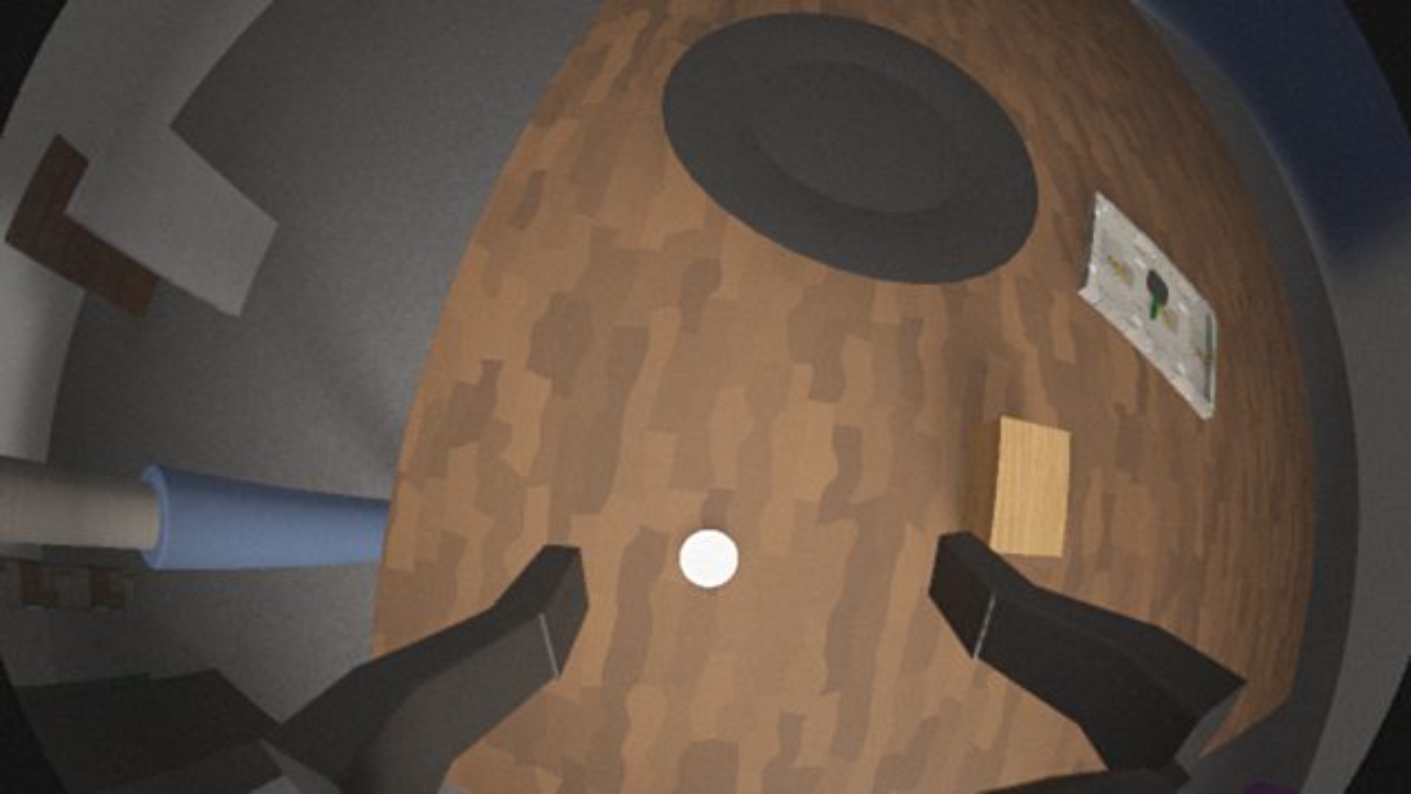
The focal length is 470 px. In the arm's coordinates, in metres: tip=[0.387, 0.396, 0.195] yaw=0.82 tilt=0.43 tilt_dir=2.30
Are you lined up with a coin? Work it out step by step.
Coin: at (708, 559)
Where the gripper would land: (734, 547)
Offset right in the image ≈ -0.012 m
Offset up in the image ≈ -0.006 m
Image right, in the arm's axes = (cos(yaw), sin(yaw)) = (cos(0.82), sin(0.82)) = (0.682, 0.731)
Image up, in the arm's axes = (-sin(yaw), cos(yaw)) = (-0.731, 0.682)
Move = offset right × image right + offset up × image up = -0.012 × (0.682, 0.731) + (-0.006) × (-0.731, 0.682) = (-0.004, -0.013) m
New position = tip + move = (0.387, 0.396) + (-0.004, -0.013) = (0.383, 0.383) m
Distance to move = √((-0.004)² + (-0.013)²) = 0.014 m
Lined up (within 0.02 m)? 0.014 < 0.02, so yes
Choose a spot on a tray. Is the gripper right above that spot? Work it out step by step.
Tray: at (1132, 292)
Where the gripper would land: (734, 547)
Offset right in the image ≈ 0.311 m
Offset up in the image ≈ 0.149 m
Image right, in the arm's axes = (cos(yaw), sin(yaw)) = (cos(0.82), sin(0.82)) = (0.682, 0.731)
Image up, in the arm's axes = (-sin(yaw), cos(yaw)) = (-0.731, 0.682)
Move = offset right × image right + offset up × image up = 0.311 × (0.682, 0.731) + 0.149 × (-0.731, 0.682) = (0.103, 0.329) m
New position = tip + move = (0.387, 0.396) + (0.103, 0.329) = (0.490, 0.725) m
Distance to move = √(0.103² + 0.329²) = 0.345 m
Lined up (within 0.02 m)? 0.345 ≥ 0.02, so no
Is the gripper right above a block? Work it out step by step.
Block: at (1017, 486)
Where the gripper would land: (734, 547)
Offset right in the image ≈ 0.133 m
Offset up in the image ≈ 0.019 m
Image right, in the arm's axes = (cos(yaw), sin(yaw)) = (cos(0.82), sin(0.82)) = (0.682, 0.731)
Image up, in the arm's axes = (-sin(yaw), cos(yaw)) = (-0.731, 0.682)
Move = offset right × image right + offset up × image up = 0.133 × (0.682, 0.731) + 0.019 × (-0.731, 0.682) = (0.077, 0.110) m
New position = tip + move = (0.387, 0.396) + (0.077, 0.110) = (0.464, 0.506) m
Distance to move = √(0.077² + 0.110²) = 0.134 m
Lined up (within 0.02 m)? 0.134 ≥ 0.02, so no
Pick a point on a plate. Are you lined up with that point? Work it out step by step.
Plate: at (852, 148)
Where the gripper would land: (734, 547)
Offset right in the image ≈ 0.082 m
Offset up in the image ≈ 0.233 m
Image right, in the arm's axes = (cos(yaw), sin(yaw)) = (cos(0.82), sin(0.82)) = (0.682, 0.731)
Image up, in the arm's axes = (-sin(yaw), cos(yaw)) = (-0.731, 0.682)
Move = offset right × image right + offset up × image up = 0.082 × (0.682, 0.731) + 0.233 × (-0.731, 0.682) = (-0.114, 0.219) m
New position = tip + move = (0.387, 0.396) + (-0.114, 0.219) = (0.273, 0.615) m
Distance to move = √((-0.114)² + 0.219²) = 0.247 m
Lined up (within 0.02 m)? 0.247 ≥ 0.02, so no
